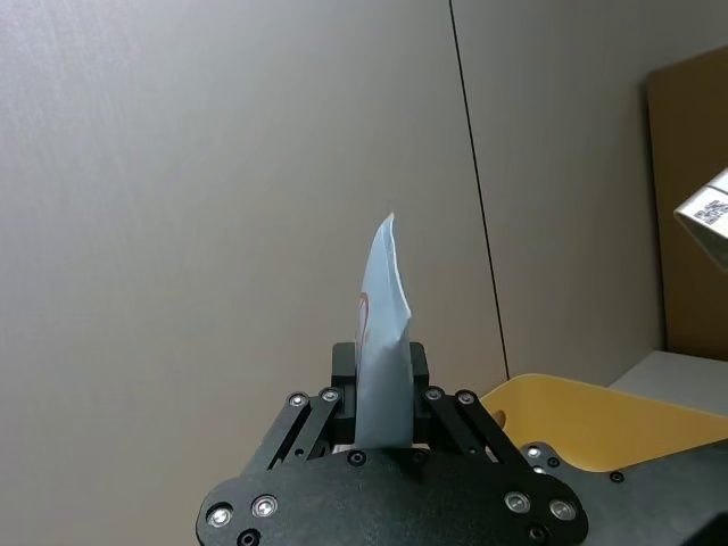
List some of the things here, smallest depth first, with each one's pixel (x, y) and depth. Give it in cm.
1. yellow plastic bin: [589, 427], 57.0 cm
2. brown cardboard box: [688, 100], 72.5 cm

